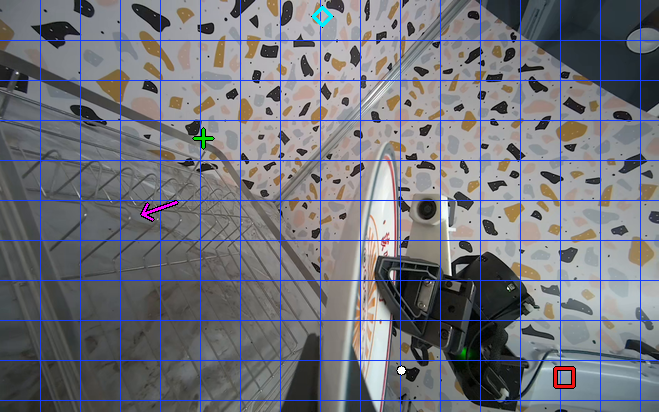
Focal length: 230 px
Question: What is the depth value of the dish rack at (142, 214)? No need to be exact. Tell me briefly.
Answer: Looks like 368 millimeters.

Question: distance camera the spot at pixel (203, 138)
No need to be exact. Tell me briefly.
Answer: 586 millimeters from the camera.

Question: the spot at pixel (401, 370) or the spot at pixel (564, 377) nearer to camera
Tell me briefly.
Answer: Closer: the spot at pixel (564, 377)

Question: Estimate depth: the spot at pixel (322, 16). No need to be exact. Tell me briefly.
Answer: It's about 555 millimeters away.

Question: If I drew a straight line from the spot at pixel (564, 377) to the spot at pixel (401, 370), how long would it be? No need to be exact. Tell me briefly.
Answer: Roughly 487 millimeters in a straight line.

